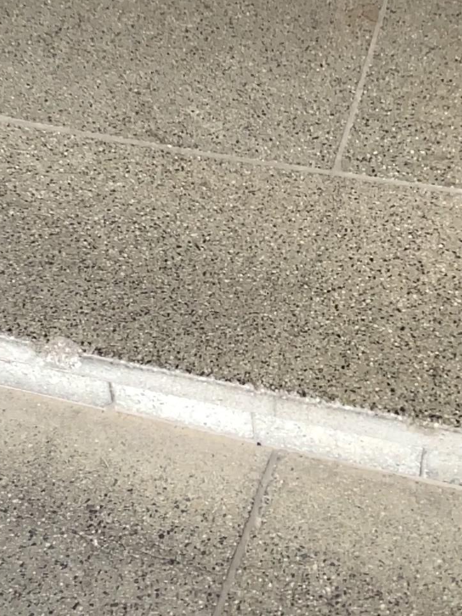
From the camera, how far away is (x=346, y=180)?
4.48 feet

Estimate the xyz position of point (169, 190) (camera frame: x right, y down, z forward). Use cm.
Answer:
(-8, -16, 138)

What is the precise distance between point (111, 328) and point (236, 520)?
26 cm

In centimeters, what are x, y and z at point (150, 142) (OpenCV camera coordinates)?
(-12, -24, 146)

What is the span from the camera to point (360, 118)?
1.48 metres

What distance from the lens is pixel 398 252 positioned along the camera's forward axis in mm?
1256

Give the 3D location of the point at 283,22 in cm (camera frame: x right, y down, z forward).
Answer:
(9, -49, 169)

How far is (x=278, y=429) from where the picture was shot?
1.21m

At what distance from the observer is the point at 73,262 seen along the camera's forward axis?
1.28 metres

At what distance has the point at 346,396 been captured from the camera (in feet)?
3.63

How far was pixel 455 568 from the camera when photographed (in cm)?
111

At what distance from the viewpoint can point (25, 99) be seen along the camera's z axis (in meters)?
1.56

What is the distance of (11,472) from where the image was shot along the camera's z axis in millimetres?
1237

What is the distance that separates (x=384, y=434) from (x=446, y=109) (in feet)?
1.87
